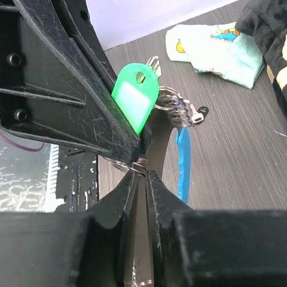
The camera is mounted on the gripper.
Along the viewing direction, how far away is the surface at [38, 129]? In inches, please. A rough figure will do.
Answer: 5 inches
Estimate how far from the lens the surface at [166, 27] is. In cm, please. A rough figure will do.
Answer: 71 centimeters
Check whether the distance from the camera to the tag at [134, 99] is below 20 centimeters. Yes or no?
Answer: Yes
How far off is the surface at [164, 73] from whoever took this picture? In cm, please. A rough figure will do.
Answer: 60 centimeters
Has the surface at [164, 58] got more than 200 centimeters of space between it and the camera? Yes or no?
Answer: No
